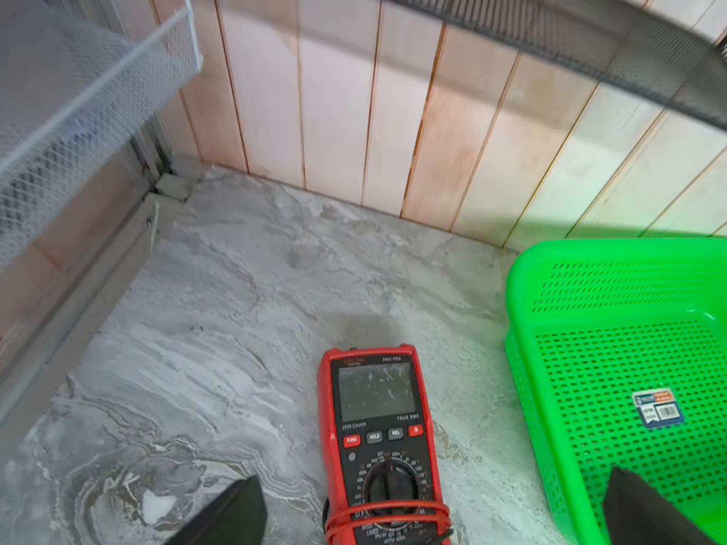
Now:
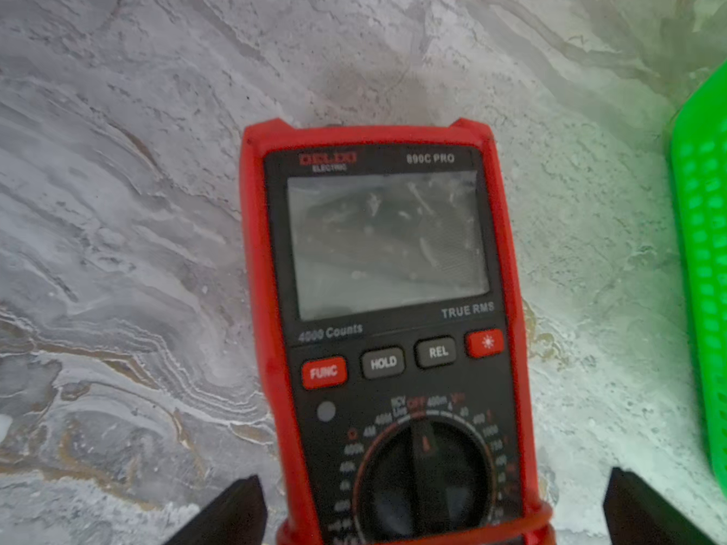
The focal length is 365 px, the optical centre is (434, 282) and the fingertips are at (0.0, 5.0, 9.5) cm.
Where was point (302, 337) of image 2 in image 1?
[343, 427]
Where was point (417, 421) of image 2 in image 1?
[388, 461]
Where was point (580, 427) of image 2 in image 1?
[477, 497]
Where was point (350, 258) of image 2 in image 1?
[361, 397]
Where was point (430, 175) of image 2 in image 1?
[392, 365]
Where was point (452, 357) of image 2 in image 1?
[401, 435]
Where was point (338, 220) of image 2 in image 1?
[357, 382]
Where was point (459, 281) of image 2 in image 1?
[404, 406]
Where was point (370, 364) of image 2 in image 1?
[369, 437]
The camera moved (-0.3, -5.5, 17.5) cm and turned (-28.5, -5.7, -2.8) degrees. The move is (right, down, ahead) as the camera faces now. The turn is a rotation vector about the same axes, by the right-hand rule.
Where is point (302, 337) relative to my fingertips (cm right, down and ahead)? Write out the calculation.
In image 1: (343, 427)
Lens distortion: small, but non-square pixels can throw off triangulation
Estimated depth ≈ 9.7 cm
Right of the camera = (x - centre x) · depth / focal length = (302 - 434) · 9.7 / 365 = -3.5 cm
Down from the camera = (y - centre y) · depth / focal length = (337 - 282) · 9.7 / 365 = 1.5 cm
From the fingertips = (right, down, depth) - fingertips = (-3.5, 1.5, 9.7) - (0.0, 5.0, 9.5) = (-3.5, -3.5, 0.2) cm
Between the fingers? no
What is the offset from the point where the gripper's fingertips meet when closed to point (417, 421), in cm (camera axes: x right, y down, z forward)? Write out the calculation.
In image 1: (388, 461)
Lens distortion: small, but non-square pixels can throw off triangulation
Estimated depth ≈ 9.9 cm
Right of the camera ≈ -0.5 cm
Down from the camera ≈ 3.5 cm
From the fingertips = (right, down, depth) - fingertips = (-0.5, 3.5, 9.9) - (0.0, 5.0, 9.5) = (-0.5, -1.5, 0.4) cm
Between the fingers? maybe
